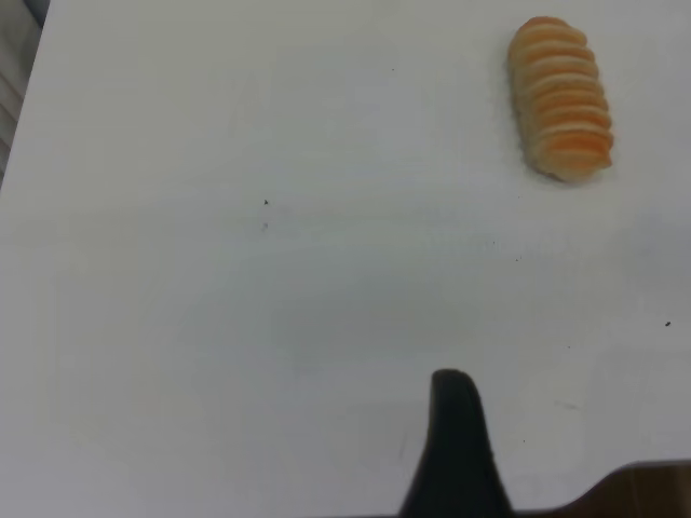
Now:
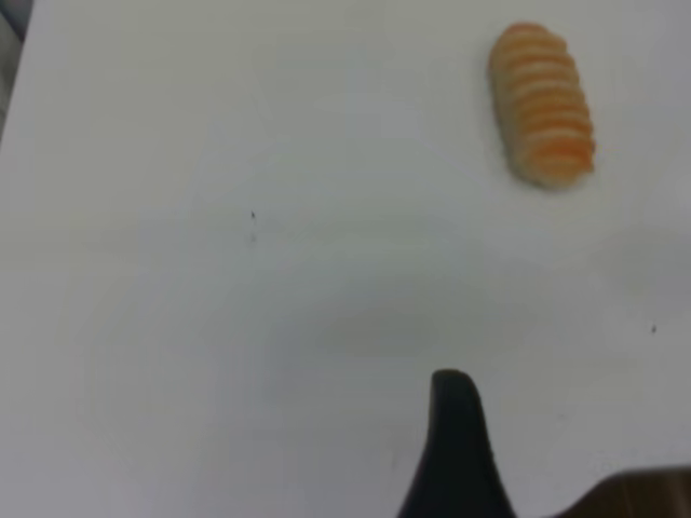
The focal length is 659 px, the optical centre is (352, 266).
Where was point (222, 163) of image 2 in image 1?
[236, 152]
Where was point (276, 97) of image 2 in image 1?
[292, 87]
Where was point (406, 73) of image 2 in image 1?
[423, 65]
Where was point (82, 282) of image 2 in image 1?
[94, 267]
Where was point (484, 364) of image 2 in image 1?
[494, 358]
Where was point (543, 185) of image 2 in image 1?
[559, 179]
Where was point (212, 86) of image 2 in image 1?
[228, 75]
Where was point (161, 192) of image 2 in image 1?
[175, 179]
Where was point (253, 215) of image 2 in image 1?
[265, 204]
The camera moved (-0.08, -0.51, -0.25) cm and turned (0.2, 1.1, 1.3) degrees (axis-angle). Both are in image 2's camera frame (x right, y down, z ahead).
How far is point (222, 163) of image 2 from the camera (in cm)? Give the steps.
Same point in image 1: (236, 152)
Lens distortion: small
Corrected for the turn = (236, 152) rotated by (-0.2, -1.1, -1.3) degrees = (220, 157)
Shift in y = 157 − 163 = -6 px, too small to triangulate
Depth by eye ≈ 52.6 cm
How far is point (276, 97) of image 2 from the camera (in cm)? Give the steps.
Same point in image 1: (292, 87)
Lens distortion: small
Corrected for the turn = (292, 87) rotated by (-0.2, -1.1, -1.3) degrees = (275, 91)
Shift in y = 91 − 97 = -6 px, too small to triangulate
Depth by eye ≈ 55.7 cm
